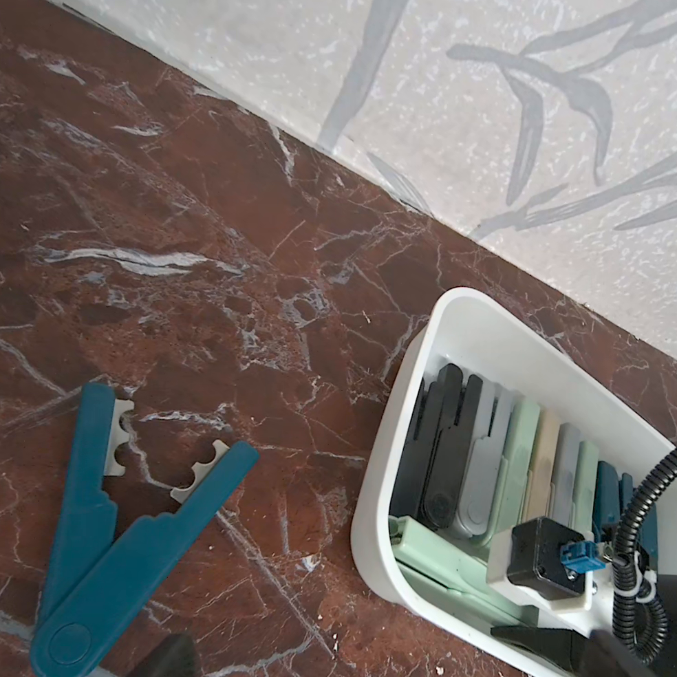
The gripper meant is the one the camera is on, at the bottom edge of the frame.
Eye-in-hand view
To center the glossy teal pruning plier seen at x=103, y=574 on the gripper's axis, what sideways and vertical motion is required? Left 14.1 centimetres / down 8.9 centimetres.
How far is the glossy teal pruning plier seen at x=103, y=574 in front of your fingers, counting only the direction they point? 10.5 centimetres.
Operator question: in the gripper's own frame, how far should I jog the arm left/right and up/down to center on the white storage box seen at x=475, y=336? Right 7.8 centimetres / down 5.4 centimetres.
